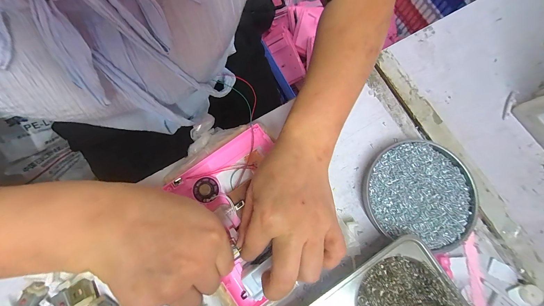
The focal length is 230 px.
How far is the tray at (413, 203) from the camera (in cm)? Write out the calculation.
Edges: (362, 195), (477, 195)
Physical size ~ 14.5 cm
Apparent size = 477 - 362 = 115 px
Depth = focal length * physical size / apparent size = 230 * 14.5 / 115 = 29.0 cm
